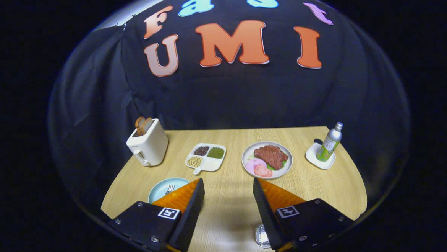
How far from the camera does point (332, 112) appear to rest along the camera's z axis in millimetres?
602

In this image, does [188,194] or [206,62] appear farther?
[206,62]

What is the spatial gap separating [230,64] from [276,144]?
0.511 metres

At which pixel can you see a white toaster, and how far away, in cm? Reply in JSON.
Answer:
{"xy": [148, 144], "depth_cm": 43.8}

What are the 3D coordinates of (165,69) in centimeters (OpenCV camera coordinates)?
(-37.2, -41.0, 65.7)

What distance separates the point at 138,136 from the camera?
478mm

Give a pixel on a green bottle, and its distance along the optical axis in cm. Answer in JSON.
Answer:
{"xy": [329, 142], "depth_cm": 33.2}

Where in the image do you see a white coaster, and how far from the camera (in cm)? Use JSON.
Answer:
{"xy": [313, 155], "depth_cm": 43.0}

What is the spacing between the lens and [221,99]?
0.720 m

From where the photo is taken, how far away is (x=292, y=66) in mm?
512

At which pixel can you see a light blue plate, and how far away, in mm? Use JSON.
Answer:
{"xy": [161, 188], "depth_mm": 370}

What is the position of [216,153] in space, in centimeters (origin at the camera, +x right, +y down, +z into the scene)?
(-3.2, 13.8, 53.9)

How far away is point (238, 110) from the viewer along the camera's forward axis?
74.0 centimetres

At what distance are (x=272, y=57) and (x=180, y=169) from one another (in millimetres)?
748

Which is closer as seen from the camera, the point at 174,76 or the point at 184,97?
the point at 174,76

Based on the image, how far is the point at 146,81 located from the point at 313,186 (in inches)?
45.51

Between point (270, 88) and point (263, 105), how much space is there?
4.94 inches

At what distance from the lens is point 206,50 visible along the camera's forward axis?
1.793 feet

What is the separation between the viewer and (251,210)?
0.944ft

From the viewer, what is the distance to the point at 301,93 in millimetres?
589
